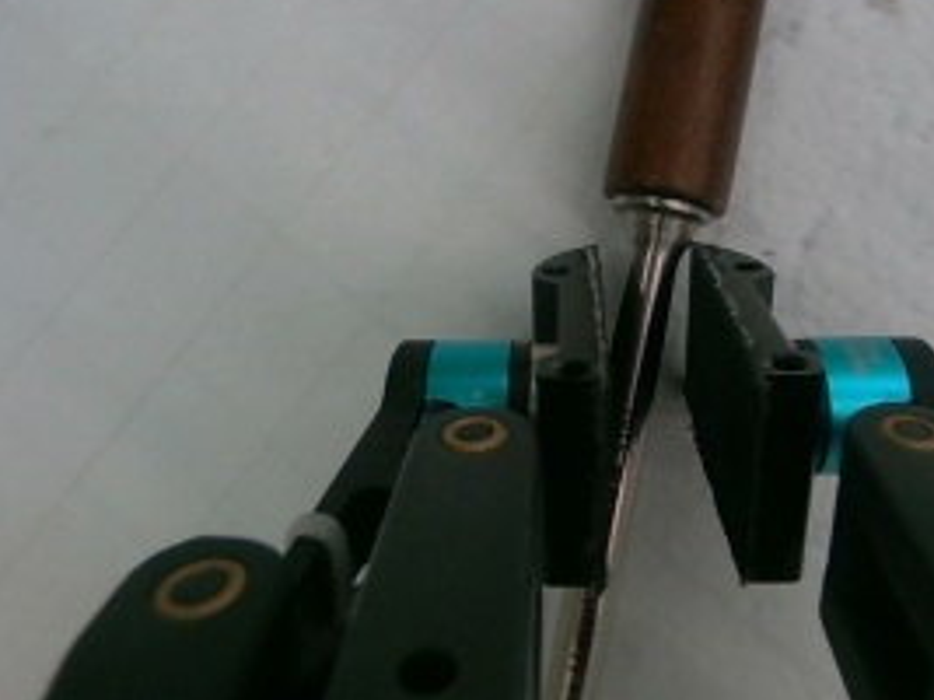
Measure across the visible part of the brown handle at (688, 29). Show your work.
Actual span ≈ 1.4 cm
Endpoints: (641, 21), (755, 41)
Span in the image = √((755 − 641)² + (41 − 21)²) = 116 px
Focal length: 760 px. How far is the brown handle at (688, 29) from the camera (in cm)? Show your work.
Distance = focal length × actual span / span in the image = 760 × 1.4 / 116 = 9.2 cm
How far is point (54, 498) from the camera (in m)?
0.112
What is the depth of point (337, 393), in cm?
11.1
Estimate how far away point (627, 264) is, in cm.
9.8
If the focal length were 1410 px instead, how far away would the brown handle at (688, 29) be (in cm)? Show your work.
Distance = focal length × actual span / span in the image = 1410 × 1.4 / 116 = 17.0 cm
